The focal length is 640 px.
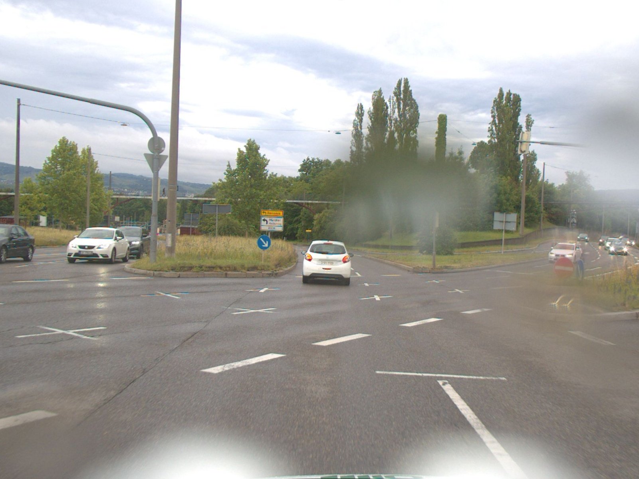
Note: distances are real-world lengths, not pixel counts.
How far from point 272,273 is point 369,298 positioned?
304 inches

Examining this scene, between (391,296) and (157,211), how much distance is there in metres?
9.28

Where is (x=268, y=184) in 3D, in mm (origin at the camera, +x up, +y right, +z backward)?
(5560, -5330, -68269)

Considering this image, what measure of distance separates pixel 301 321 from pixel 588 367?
212 inches

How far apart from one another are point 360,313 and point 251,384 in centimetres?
726

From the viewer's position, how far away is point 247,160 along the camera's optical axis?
2630 inches

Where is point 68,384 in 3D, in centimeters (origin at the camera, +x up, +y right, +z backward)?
(-139, -253, -656)

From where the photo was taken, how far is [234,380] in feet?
23.0

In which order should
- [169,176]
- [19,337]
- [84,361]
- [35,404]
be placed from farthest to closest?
[169,176], [19,337], [84,361], [35,404]

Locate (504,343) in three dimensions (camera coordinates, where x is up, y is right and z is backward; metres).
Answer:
(-1.57, 2.93, -10.15)

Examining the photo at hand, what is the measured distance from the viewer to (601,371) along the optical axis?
8071 mm

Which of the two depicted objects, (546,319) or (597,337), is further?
(546,319)

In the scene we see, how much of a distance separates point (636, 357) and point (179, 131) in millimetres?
20485

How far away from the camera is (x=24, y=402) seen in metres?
5.83

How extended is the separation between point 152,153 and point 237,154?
43.5m

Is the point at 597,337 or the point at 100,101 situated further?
the point at 100,101

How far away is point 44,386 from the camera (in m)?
6.49

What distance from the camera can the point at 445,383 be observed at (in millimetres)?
7198

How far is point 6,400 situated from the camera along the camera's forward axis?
5.87 metres

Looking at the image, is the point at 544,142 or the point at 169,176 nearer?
the point at 169,176

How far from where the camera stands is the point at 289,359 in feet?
27.3

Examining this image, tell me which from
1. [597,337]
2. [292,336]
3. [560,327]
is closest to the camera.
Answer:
[292,336]

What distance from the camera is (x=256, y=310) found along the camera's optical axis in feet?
45.3
